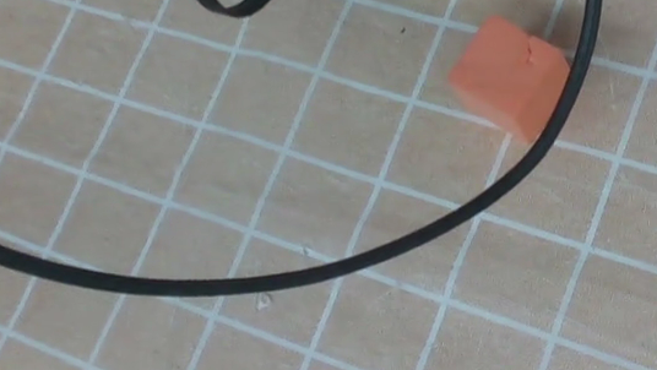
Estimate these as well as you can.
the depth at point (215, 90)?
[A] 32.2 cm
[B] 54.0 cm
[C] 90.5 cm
B

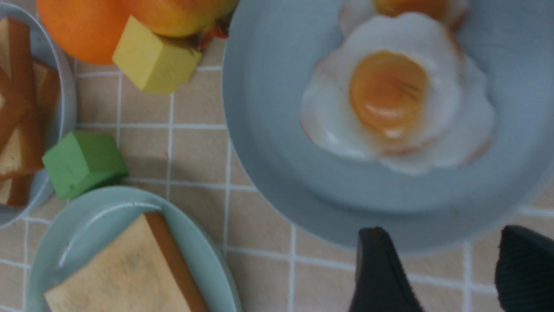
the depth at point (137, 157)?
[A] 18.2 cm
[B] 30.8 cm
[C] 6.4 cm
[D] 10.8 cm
B

